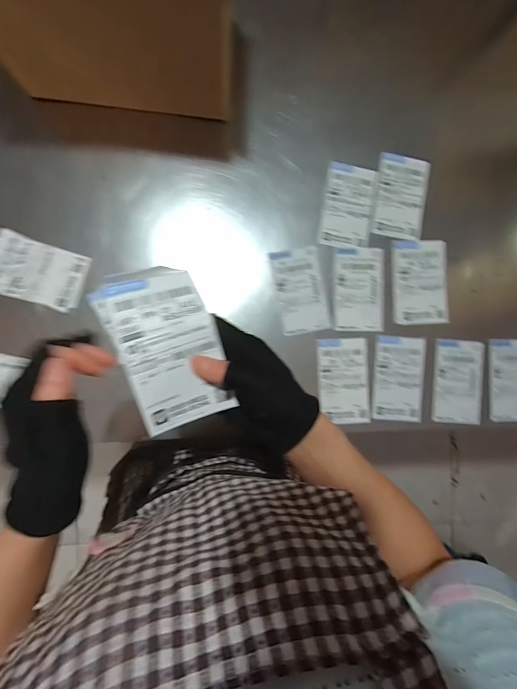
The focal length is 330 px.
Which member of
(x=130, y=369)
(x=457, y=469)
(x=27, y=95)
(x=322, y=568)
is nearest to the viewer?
(x=322, y=568)

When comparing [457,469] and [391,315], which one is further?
[457,469]

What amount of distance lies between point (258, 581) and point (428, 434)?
55.89 inches

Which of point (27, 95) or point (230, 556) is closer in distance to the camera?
point (230, 556)

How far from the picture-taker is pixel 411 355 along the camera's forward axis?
20.71 inches

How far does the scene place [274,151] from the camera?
0.521 m

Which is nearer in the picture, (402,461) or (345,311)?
(345,311)

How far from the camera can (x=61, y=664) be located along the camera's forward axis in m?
0.158

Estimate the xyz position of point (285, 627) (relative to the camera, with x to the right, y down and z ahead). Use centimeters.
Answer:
(1.3, 14.2, 16.7)

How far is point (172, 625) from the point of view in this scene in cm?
16.9

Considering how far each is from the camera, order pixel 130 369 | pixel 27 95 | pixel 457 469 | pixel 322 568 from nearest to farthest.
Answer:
pixel 322 568, pixel 130 369, pixel 27 95, pixel 457 469

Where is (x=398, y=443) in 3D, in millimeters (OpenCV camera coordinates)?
(586, 414, 1393)

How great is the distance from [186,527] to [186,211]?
44.8cm

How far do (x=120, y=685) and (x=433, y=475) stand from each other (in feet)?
4.915

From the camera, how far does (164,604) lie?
0.584ft

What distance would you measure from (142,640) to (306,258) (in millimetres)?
471

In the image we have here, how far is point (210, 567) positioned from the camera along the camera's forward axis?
197mm

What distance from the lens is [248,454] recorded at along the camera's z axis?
0.554 metres

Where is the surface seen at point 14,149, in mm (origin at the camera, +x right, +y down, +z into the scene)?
(-360, -287, 490)

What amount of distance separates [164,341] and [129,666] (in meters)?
0.192

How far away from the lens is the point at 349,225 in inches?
20.50

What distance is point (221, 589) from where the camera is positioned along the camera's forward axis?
183mm

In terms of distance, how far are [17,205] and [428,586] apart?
0.693 m
